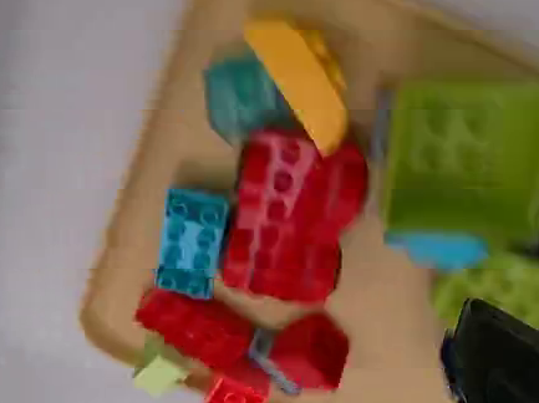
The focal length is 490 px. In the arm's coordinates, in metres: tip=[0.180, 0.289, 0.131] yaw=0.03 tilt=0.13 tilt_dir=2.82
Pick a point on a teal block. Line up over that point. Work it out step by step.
Teal block: at (245, 97)
Where the gripper would land: (252, 107)
Offset right in the picture: about -0.003 m
Offset up in the picture: about 0.004 m
Picture right, in the arm's axes = (cos(yaw), sin(yaw)) = (cos(0.03), sin(0.03)) = (1.000, 0.030)
Picture up, in the arm's axes = (-sin(yaw), cos(yaw)) = (-0.030, 1.000)
Move = offset right * picture right + offset up * picture up = -0.003 * (1.000, 0.030) + 0.004 * (-0.030, 1.000) = (-0.003, 0.004) m
Goal = tip + move = (0.180, 0.289) + (-0.003, 0.004) = (0.177, 0.293) m
Length of the move = sqrt((-0.003)^2 + 0.004^2) = 0.005 m
Already lined up (within 0.02 m)? 0.005 < 0.02, so yes
